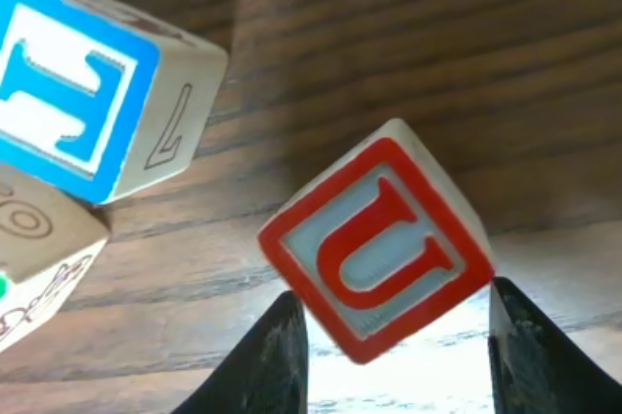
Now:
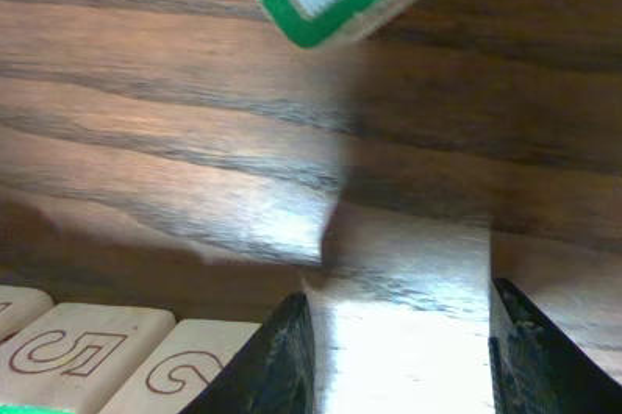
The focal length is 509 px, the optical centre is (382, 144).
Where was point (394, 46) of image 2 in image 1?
[81, 313]
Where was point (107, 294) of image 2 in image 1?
out of view
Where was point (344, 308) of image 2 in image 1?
out of view
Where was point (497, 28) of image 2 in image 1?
[142, 284]
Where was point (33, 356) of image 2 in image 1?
out of view
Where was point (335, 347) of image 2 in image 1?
out of view
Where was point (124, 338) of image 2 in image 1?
out of view
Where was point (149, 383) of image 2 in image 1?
out of view
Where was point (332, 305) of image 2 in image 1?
out of view
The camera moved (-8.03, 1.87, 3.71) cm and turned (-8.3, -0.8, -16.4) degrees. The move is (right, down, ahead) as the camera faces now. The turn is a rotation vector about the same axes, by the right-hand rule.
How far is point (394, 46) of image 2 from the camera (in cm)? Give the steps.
Match in image 1: (81, 313)
Lens distortion: small
Corrected for the turn = (81, 313) rotated by (8.3, 0.8, 16.4) degrees = (74, 148)
Shift in x = 74 − 394 = -320 px
Pixels from centre = 74 − 382 = -308 px
Depth = (focal length × move right − pixels from centre × move ahead) ÷ shift = (509 × (-8.03) − (-308) × 3.71) ÷ (-320) = (-4087.27 − (-1142.68)) ÷ (-320) = -2944.59 ÷ (-320) = 9.2 cm
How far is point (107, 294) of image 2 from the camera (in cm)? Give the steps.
Match in image 1: out of view, so can't triangulate
Estimated depth ≈ 11.3 cm
